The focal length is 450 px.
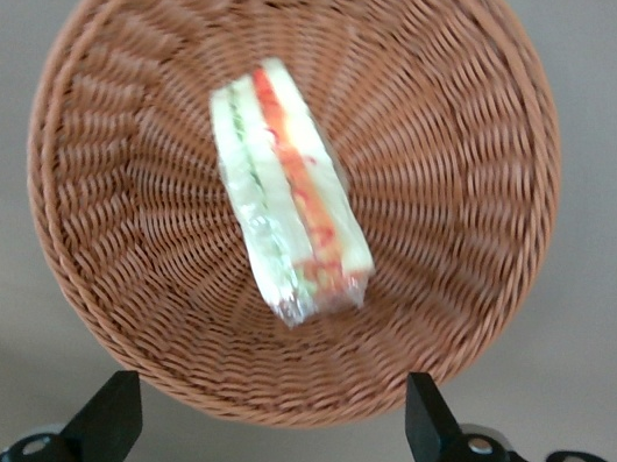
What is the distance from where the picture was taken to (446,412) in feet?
0.393

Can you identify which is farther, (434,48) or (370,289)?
(370,289)

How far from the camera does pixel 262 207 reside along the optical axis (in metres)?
0.193

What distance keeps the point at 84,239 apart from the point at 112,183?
0.127ft

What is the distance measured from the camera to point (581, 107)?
27.9 centimetres

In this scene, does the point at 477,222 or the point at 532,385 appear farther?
the point at 532,385

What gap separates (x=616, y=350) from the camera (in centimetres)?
32.0

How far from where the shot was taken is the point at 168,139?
0.287 m

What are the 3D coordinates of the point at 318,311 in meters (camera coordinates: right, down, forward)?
(0.004, 0.034, 0.190)

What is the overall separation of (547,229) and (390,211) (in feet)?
0.303

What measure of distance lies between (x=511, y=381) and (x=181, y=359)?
237 mm

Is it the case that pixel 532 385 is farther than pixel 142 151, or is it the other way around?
pixel 532 385

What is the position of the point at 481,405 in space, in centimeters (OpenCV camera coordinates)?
(13.0, 13.1, 33.6)

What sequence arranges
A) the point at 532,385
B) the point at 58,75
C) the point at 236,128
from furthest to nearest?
1. the point at 532,385
2. the point at 58,75
3. the point at 236,128

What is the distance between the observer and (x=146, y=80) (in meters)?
0.270

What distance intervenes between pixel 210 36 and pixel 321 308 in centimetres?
17.9

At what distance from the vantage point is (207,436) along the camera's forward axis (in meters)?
0.355

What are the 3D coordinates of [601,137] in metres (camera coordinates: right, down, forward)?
(0.185, -0.059, 0.283)

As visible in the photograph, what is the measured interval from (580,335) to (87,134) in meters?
0.351

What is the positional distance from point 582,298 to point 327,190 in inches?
8.96

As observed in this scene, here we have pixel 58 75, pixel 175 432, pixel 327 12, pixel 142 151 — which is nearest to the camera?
pixel 58 75

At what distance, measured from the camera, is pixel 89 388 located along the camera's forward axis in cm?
34.8

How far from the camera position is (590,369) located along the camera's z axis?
1.064ft
